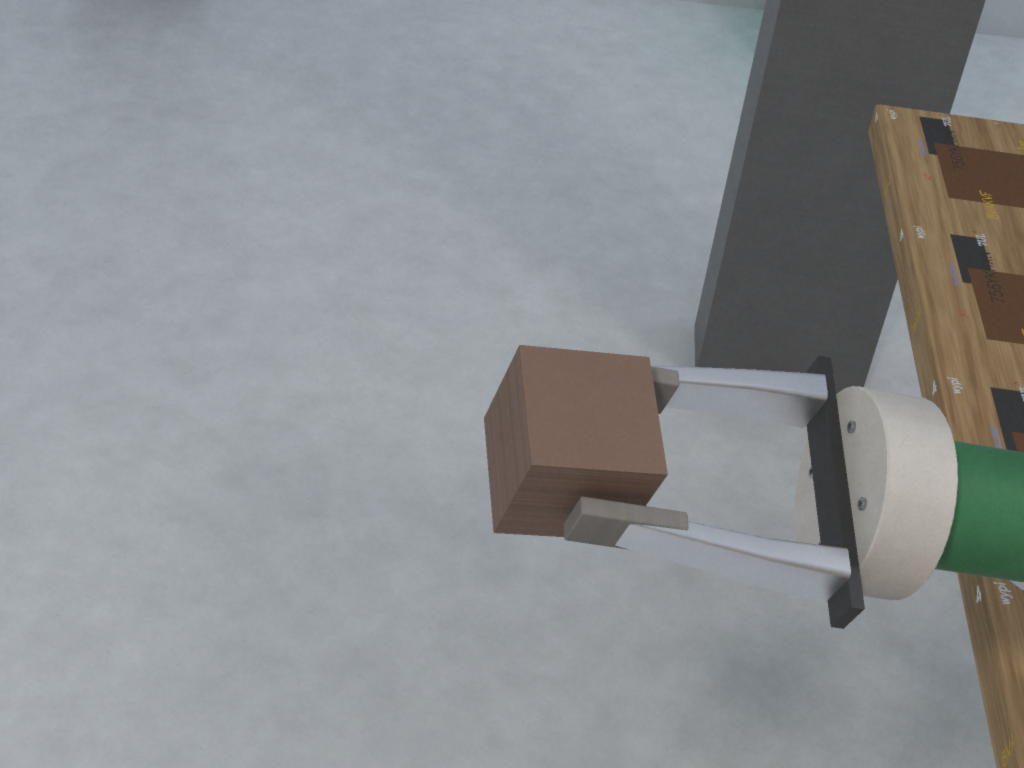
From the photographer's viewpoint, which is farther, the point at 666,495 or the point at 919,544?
the point at 666,495

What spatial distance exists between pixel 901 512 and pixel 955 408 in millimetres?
456

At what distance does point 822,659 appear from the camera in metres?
1.85

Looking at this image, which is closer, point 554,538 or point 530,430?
point 530,430

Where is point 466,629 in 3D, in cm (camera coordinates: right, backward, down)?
(-5.5, -182.3, 29.5)

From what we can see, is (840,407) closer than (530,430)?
No

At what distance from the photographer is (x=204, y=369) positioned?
7.091ft

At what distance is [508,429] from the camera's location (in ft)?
1.82

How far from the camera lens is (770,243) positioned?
210.7cm

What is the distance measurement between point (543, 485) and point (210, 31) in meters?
2.64

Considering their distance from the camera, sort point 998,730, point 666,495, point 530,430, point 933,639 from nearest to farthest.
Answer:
point 530,430 < point 998,730 < point 933,639 < point 666,495

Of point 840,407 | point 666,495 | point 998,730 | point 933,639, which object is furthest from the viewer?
point 666,495

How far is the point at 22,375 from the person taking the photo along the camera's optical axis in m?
2.11

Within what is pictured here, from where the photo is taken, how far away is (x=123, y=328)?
2217 mm

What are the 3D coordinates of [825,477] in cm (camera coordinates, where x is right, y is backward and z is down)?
(12.1, -58.5, 3.6)

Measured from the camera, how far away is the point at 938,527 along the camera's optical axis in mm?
553

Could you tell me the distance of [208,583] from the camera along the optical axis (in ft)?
6.03

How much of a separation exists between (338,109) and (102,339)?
2.631 feet

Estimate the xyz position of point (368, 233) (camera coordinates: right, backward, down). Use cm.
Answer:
(-23.5, -248.4, -24.6)

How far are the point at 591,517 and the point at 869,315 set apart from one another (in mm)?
1704

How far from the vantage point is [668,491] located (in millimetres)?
2059

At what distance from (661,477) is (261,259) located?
1.92m

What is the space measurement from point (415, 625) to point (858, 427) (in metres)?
1.30
